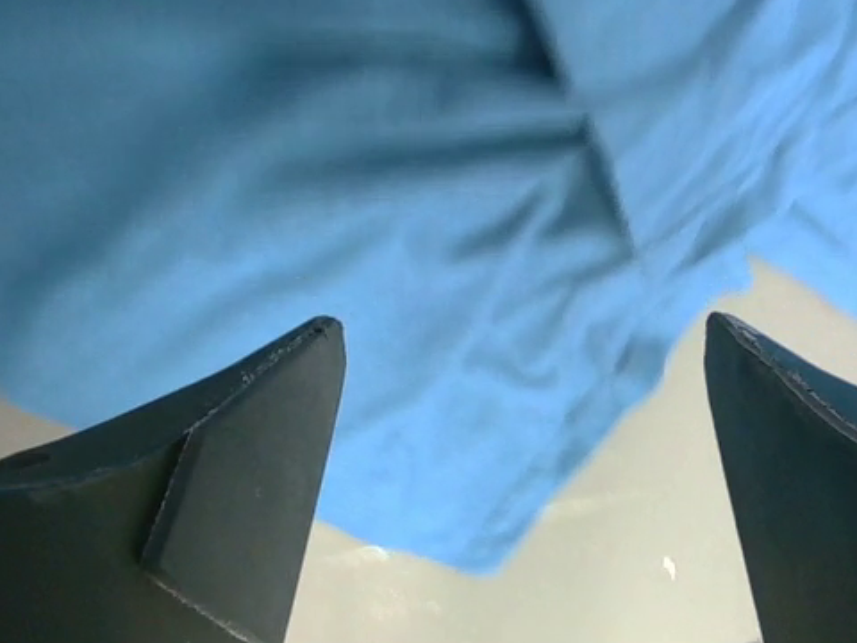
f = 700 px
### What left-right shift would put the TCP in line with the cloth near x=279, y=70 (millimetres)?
left 60 mm

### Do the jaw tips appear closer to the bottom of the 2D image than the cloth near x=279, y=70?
yes

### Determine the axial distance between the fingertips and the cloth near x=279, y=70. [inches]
2.4 in

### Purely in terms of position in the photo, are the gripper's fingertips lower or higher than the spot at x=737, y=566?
higher

